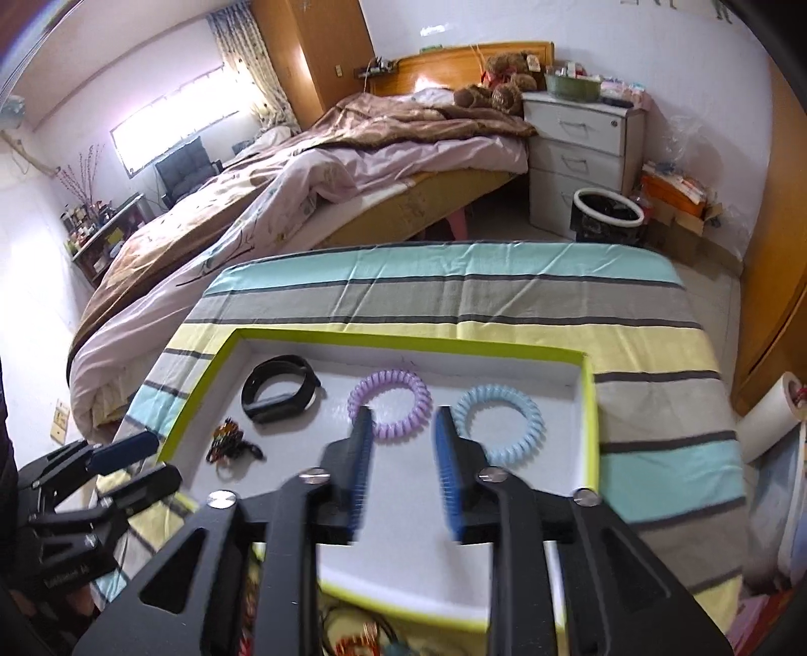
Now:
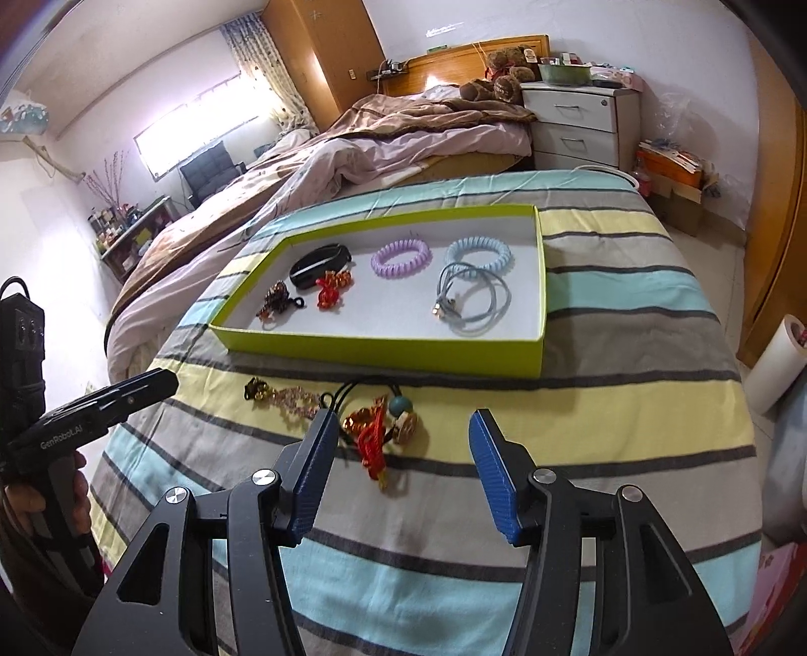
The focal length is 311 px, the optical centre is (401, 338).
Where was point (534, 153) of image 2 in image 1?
[530, 170]
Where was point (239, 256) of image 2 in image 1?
[191, 318]
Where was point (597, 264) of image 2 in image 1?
[644, 437]
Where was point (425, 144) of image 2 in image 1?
[413, 158]
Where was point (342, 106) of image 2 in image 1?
[326, 104]
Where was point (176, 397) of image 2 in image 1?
[138, 529]
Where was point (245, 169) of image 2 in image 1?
[221, 168]
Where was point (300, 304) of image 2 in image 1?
[258, 454]
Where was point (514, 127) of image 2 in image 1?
[512, 142]
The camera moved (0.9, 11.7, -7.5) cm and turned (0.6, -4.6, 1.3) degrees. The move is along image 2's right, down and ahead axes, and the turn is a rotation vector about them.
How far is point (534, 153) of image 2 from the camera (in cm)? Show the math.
Match in image 1: (530, 170)
Lens distortion: too large to triangulate
Depth by eye ≈ 103.9 cm
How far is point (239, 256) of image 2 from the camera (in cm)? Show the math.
Match in image 1: (191, 318)
Lens distortion: too large to triangulate
Depth by eye ≈ 44.2 cm
